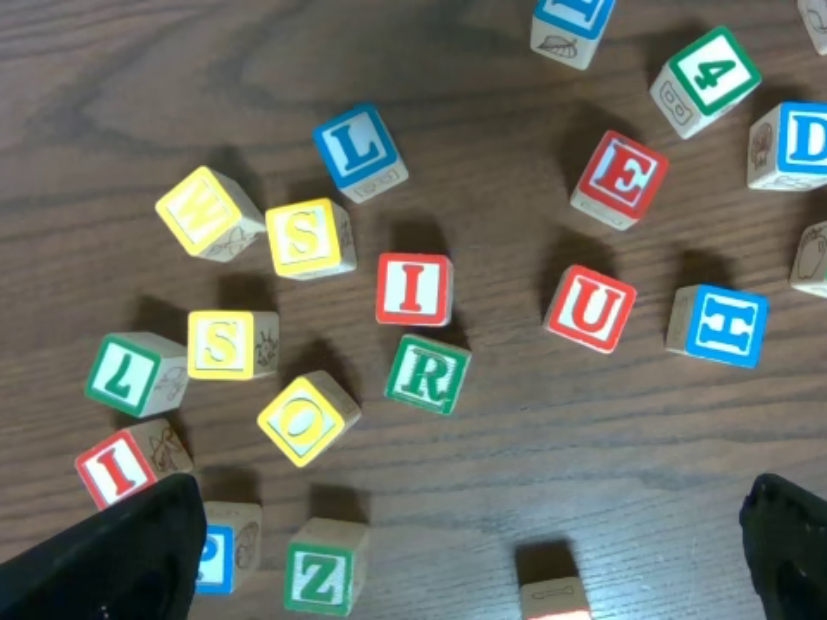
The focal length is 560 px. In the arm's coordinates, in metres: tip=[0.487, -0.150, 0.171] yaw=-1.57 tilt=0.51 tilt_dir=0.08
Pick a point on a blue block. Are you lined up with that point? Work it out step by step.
Blue block: pixel (729, 316)
Going straight down, the gripper lands at: (480, 400)
Error right in the picture ≈ 0.104 m
Error up in the picture ≈ 0.040 m
Picture right, in the arm's axes = (cos(yaw), sin(yaw)) = (cos(-1.57), sin(-1.57)) = (0.001, -1.000)
Picture up, in the arm's axes = (-sin(yaw), cos(yaw)) = (1.000, 0.001)
Move = error right × picture right + error up × picture up = 0.104 × (0.001, -1.000) + 0.040 × (1.000, 0.001) = (0.040, -0.104) m
New position = tip + move = (0.487, -0.150) + (0.040, -0.104) = (0.527, -0.254) m
Distance to move = √(0.040² + (-0.104)²) = 0.111 m
Lined up (within 0.02 m)? 0.111 ≥ 0.02, so no
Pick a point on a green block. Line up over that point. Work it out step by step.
Green block: pixel (431, 362)
Going straight down, the gripper lands at: (480, 400)
Error right in the picture ≈ -0.021 m
Error up in the picture ≈ 0.019 m
Picture right, in the arm's axes = (cos(yaw), sin(yaw)) = (cos(-1.57), sin(-1.57)) = (0.001, -1.000)
Picture up, in the arm's axes = (-sin(yaw), cos(yaw)) = (1.000, 0.001)
Move = error right × picture right + error up × picture up = -0.021 × (0.001, -1.000) + 0.019 × (1.000, 0.001) = (0.019, 0.021) m
New position = tip + move = (0.487, -0.150) + (0.019, 0.021) = (0.506, -0.129) m
Distance to move = √(0.019² + 0.021²) = 0.028 m
Lined up before the move (within 0.02 m)? 0.028 ≥ 0.02, so no
